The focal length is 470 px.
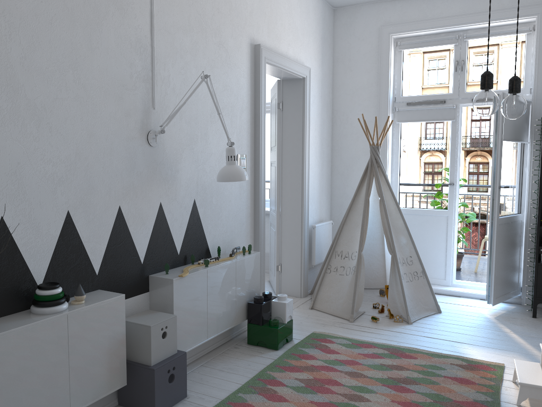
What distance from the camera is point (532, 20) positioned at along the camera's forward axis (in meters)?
4.21

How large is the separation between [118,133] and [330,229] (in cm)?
292

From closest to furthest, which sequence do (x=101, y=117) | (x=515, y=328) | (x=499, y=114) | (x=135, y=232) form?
(x=101, y=117) → (x=135, y=232) → (x=515, y=328) → (x=499, y=114)

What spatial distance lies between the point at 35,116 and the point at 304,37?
2.94m

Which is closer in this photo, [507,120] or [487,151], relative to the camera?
[507,120]

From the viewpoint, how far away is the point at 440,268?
15.6ft

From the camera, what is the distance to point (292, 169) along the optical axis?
14.6ft

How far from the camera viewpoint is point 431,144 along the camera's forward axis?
15.6ft

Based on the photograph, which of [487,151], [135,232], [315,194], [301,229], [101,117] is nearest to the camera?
[101,117]

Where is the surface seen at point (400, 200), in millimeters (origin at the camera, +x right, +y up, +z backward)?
(1355, 36, -4926)

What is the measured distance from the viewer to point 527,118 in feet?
13.9

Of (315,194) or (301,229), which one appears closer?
(301,229)

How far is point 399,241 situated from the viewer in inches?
161

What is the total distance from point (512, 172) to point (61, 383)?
12.7 ft

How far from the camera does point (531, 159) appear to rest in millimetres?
4192

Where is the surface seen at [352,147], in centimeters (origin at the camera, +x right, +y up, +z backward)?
(87, 59, -499)

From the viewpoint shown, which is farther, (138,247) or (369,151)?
(369,151)

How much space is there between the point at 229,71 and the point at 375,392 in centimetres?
226

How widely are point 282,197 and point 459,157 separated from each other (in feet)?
5.91

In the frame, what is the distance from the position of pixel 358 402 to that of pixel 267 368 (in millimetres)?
631

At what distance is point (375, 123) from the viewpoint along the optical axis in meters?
4.33

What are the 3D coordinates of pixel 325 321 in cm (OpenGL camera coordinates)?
(44, -96, -380)

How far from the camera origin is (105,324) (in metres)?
2.17
